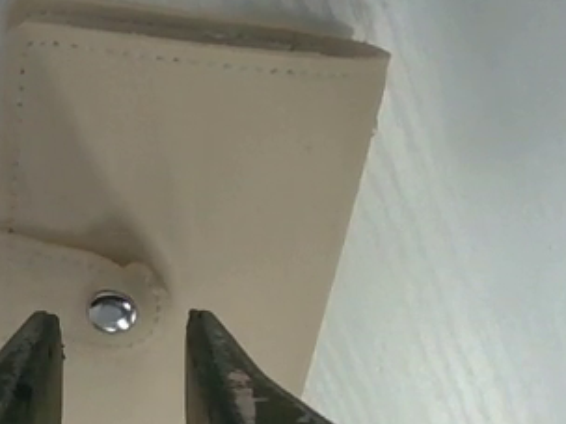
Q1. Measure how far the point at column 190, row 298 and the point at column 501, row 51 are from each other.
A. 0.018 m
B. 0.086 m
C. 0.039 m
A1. B

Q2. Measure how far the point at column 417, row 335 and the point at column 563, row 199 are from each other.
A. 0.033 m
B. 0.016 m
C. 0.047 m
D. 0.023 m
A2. C

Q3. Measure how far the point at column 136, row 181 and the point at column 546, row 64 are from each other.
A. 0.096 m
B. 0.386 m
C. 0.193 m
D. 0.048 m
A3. A

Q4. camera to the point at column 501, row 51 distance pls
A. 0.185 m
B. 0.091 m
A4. A

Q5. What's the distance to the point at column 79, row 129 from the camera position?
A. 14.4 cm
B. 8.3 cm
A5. A

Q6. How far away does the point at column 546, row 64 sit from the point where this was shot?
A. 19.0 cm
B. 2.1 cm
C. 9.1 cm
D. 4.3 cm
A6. A

